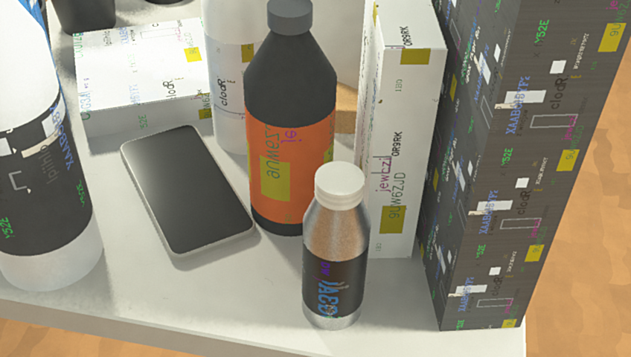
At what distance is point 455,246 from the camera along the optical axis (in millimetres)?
448

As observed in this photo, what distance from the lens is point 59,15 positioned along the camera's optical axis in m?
0.750

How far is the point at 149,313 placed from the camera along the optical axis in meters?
0.505

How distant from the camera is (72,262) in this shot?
0.511 meters

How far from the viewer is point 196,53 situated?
69.4cm

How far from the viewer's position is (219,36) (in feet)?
1.806

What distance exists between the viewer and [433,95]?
0.440 meters

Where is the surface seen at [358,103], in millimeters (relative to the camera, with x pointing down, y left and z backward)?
(-59, -34, -556)

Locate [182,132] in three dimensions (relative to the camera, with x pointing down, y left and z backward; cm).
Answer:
(-4.2, 12.0, -63.9)

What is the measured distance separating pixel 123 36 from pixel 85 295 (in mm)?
305

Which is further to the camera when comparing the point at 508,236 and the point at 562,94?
the point at 508,236

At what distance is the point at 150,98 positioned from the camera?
640mm

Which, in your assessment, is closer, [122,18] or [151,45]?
[151,45]

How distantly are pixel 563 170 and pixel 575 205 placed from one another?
5.299ft

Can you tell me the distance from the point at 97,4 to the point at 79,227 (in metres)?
0.328

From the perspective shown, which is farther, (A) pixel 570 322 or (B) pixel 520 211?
(A) pixel 570 322

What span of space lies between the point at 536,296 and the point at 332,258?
136.3 centimetres
